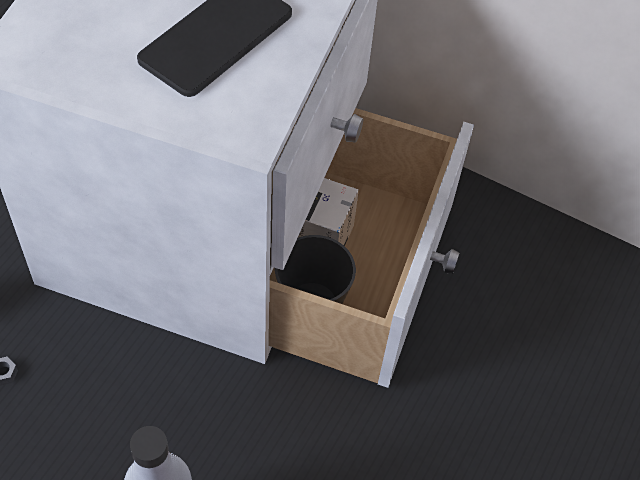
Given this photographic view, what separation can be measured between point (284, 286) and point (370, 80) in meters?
0.354

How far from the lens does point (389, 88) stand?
126.0cm

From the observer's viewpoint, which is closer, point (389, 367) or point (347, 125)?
point (347, 125)

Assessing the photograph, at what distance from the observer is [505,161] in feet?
4.107

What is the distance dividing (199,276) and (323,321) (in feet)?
0.441

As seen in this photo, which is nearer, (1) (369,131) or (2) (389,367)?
(2) (389,367)

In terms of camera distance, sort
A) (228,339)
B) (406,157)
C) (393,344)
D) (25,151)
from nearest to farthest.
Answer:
(25,151), (393,344), (228,339), (406,157)

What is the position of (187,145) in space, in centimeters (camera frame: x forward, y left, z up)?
(85.5, 11.1, 7.9)

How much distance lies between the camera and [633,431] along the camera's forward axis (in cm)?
111.1

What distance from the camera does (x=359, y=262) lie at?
1.197 meters

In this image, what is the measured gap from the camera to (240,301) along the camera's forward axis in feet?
3.398

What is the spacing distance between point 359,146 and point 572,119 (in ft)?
0.802

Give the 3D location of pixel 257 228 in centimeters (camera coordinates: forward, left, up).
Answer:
(91.5, 5.6, 1.0)

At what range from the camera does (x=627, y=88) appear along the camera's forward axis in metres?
1.070

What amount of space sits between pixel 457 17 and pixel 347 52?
8.43 inches

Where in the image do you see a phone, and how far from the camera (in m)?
[211, 41], 0.911 m

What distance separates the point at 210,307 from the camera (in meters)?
1.069

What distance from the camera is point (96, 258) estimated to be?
1069 mm
